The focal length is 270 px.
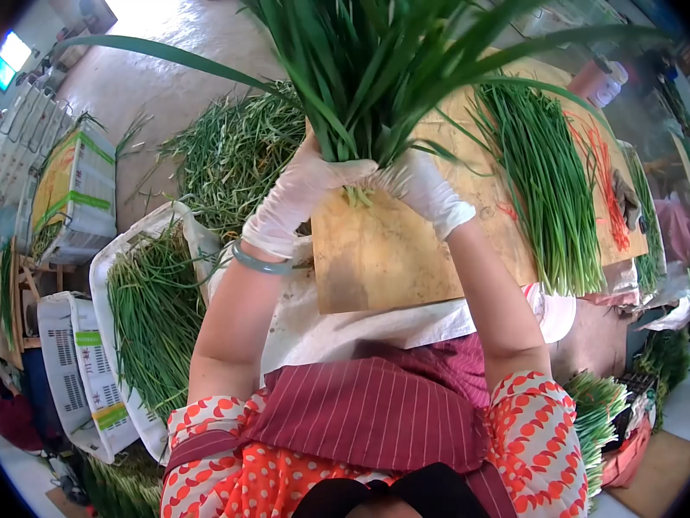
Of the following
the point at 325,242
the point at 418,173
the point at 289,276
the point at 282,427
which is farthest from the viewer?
the point at 289,276

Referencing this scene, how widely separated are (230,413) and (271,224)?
0.183m

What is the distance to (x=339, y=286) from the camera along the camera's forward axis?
0.377m

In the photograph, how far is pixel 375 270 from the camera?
38.0 centimetres

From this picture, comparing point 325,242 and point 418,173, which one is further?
point 325,242

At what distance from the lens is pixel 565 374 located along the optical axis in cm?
73.7

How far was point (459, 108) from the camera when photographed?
16.50 inches

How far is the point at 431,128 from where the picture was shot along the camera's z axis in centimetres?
41.5

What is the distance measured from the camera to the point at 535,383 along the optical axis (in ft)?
0.604

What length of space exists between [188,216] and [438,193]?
546mm

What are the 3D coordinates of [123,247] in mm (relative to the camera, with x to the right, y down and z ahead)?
(-630, -33, 556)

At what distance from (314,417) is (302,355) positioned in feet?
0.627

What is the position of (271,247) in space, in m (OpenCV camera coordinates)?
(-0.072, -0.011, 0.252)

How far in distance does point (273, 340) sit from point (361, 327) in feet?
0.496

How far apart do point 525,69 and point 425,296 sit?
0.681 meters

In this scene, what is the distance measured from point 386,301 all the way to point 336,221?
0.453ft

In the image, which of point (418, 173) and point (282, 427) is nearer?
point (282, 427)

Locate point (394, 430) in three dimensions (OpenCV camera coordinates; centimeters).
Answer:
(4.2, 14.6, 18.8)

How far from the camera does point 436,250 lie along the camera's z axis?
38.1 cm

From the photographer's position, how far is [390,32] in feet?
0.597

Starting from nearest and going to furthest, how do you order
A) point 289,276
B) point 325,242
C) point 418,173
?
point 418,173, point 325,242, point 289,276

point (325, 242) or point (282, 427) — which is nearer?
point (282, 427)

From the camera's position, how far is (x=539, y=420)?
0.149 meters
